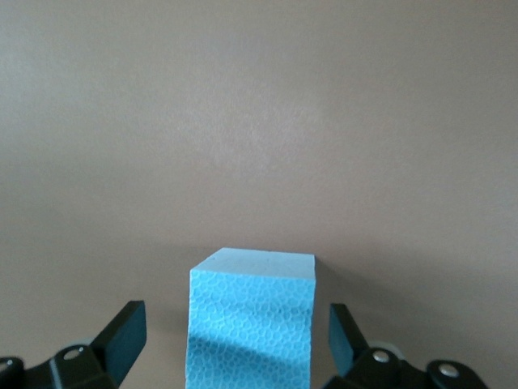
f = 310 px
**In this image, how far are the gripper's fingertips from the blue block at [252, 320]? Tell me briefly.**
Distance from the claw tips to the blue block at [252, 320] is estimated at 2.4 centimetres.

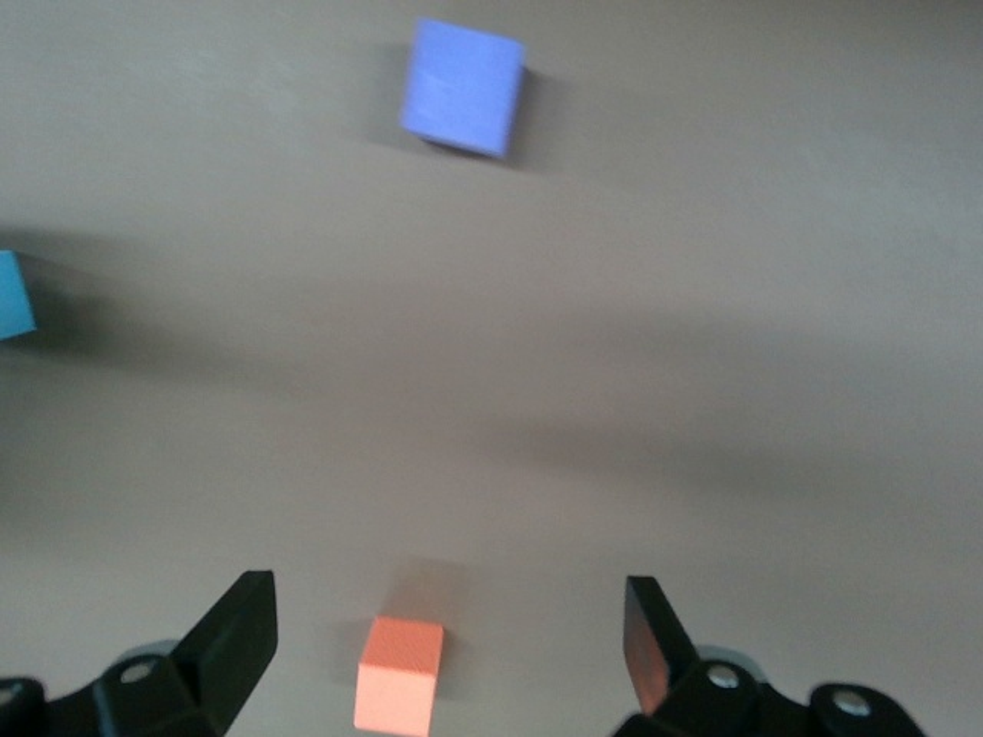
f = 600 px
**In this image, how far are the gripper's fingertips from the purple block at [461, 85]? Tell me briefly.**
Distance from the claw tips to the purple block at [461, 85] is estimated at 28.4 centimetres.

